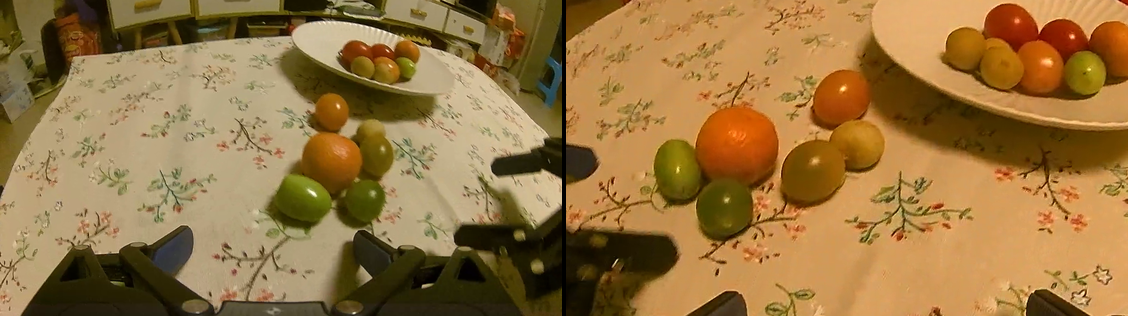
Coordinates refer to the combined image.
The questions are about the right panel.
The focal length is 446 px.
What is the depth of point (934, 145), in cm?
23.6
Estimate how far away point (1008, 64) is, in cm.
23.7
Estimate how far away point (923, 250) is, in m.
0.191
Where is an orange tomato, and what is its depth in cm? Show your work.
Pixel: (841, 97)
Endpoints: (812, 107), (869, 87)
Size in the image = √((869 − 812)² + (107 − 87)²) = 60 px
Physical size ≈ 3.4 cm
Distance from the camera = focal length × physical size / size in the image = 446 × 3.4 / 60 = 25.3 cm
